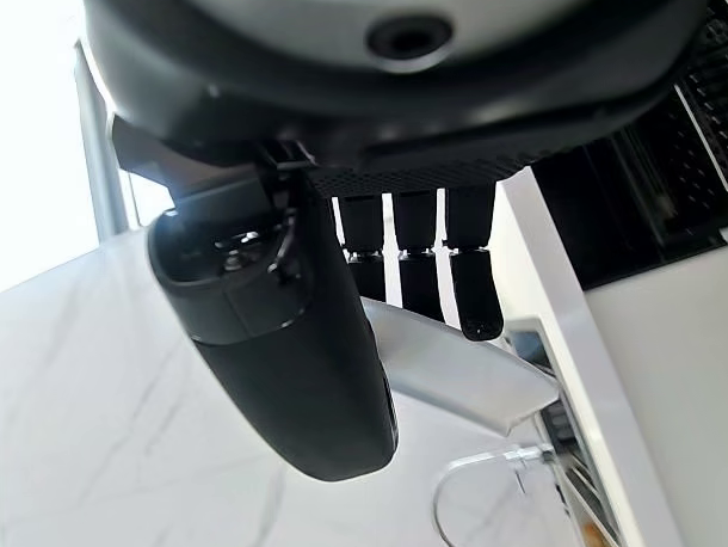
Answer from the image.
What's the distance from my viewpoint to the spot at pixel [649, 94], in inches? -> 1.8 in
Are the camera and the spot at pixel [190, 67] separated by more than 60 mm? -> no
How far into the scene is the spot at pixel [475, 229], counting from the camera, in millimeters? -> 135 mm
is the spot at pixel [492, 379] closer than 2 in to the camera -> no
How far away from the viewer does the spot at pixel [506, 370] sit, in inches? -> 5.3 in
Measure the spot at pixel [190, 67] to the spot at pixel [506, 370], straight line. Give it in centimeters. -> 13.2 cm
